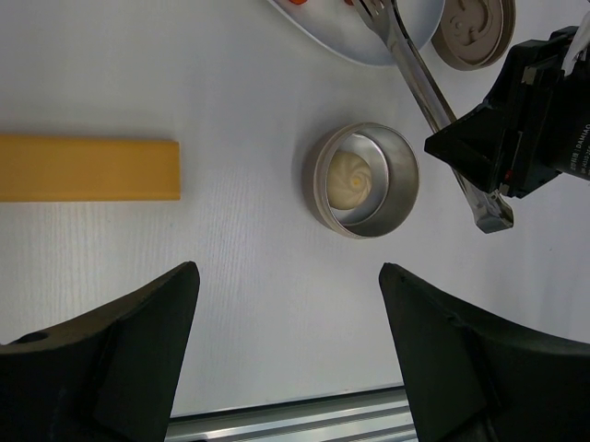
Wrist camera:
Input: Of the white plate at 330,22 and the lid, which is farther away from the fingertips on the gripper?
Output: the lid
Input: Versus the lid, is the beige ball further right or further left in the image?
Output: left
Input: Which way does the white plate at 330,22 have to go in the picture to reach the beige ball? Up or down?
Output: down
